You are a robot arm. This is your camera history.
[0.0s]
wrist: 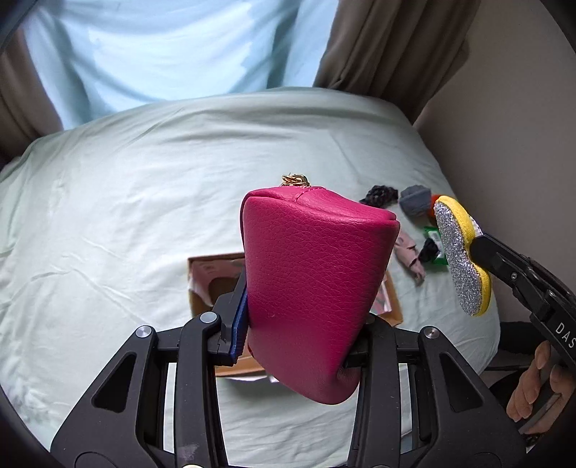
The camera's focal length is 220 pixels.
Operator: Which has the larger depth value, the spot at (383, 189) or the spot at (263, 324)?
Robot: spot at (383, 189)
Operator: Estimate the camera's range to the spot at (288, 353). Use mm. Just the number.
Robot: 82
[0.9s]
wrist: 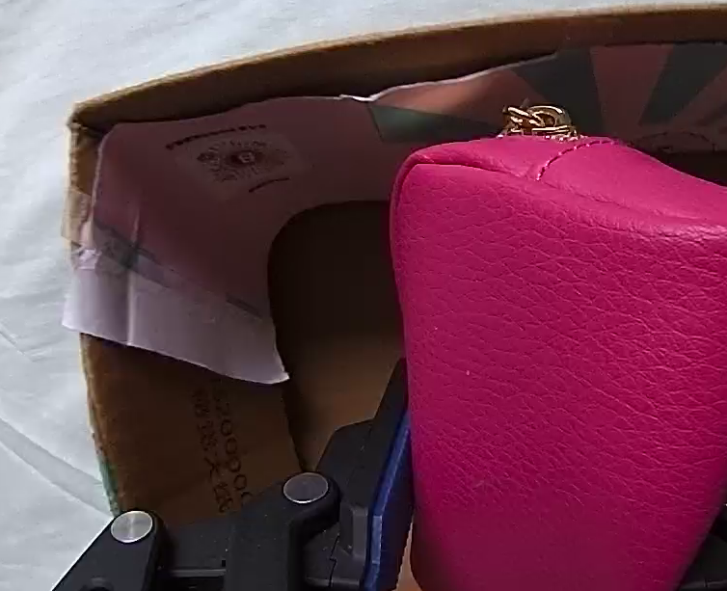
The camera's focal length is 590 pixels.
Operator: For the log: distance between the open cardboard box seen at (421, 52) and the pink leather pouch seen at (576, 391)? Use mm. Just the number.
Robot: 72
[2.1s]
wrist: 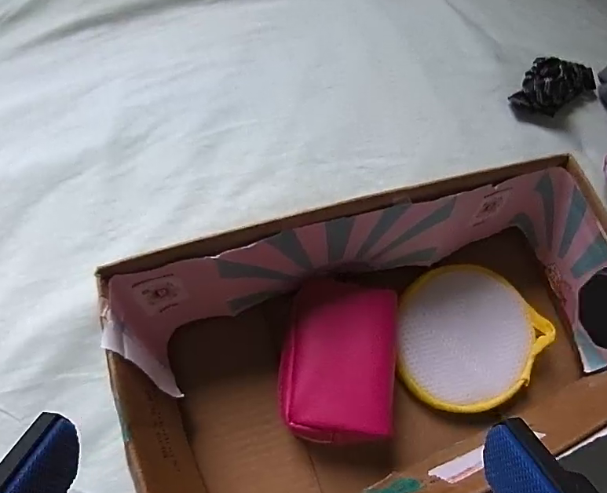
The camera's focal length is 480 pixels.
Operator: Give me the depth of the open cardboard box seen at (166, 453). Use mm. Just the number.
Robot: 233
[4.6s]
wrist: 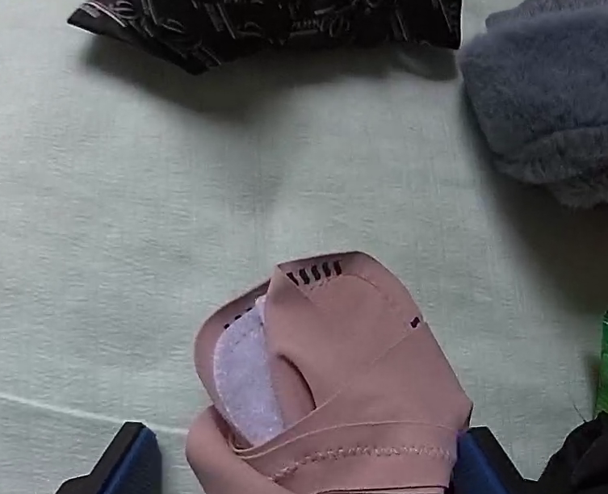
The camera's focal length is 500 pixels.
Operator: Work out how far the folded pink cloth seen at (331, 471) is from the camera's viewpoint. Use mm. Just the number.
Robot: 94
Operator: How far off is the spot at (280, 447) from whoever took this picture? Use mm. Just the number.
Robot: 95
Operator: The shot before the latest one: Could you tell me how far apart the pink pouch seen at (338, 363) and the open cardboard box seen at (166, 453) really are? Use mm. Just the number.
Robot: 112
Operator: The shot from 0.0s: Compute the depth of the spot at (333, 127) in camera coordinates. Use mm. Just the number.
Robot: 610
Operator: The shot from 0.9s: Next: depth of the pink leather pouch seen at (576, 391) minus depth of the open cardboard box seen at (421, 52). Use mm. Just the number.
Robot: -43
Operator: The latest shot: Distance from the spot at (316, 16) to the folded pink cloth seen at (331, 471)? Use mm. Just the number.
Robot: 120
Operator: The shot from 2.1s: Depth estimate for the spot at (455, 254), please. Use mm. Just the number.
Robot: 347
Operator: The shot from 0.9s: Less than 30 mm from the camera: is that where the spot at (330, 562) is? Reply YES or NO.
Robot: NO
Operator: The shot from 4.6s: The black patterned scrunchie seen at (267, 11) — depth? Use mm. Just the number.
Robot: 127
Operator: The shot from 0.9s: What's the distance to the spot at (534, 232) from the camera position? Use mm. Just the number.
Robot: 61
